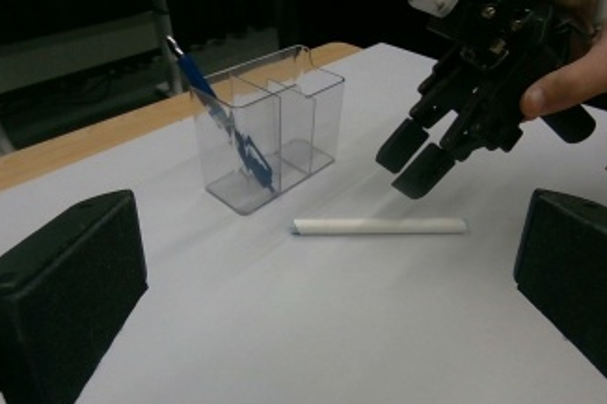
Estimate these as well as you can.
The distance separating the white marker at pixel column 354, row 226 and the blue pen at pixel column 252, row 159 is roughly 3.9 inches.
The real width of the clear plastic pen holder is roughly 5.2 inches.
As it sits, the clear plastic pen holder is 4.0 inches tall.
